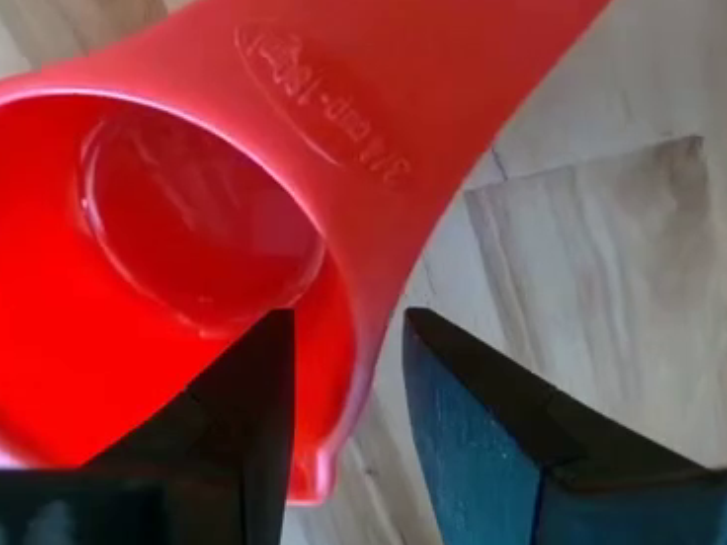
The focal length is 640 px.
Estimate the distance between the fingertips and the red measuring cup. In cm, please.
4.8 cm
